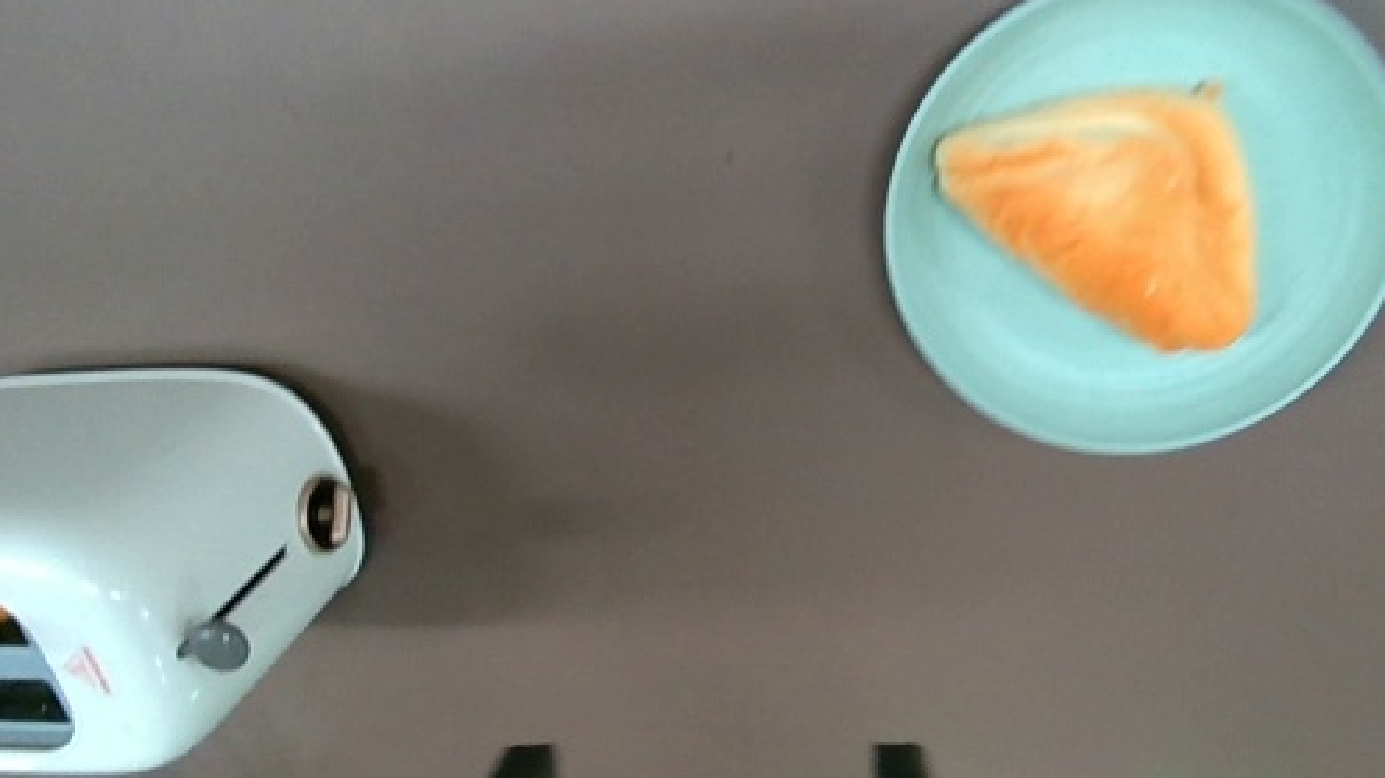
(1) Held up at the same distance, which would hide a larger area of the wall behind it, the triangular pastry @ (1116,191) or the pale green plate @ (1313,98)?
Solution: the pale green plate
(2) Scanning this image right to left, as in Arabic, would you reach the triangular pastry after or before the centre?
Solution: before
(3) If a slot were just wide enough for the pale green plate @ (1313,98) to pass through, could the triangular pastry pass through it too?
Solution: yes
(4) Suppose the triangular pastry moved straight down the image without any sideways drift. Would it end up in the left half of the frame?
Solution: no
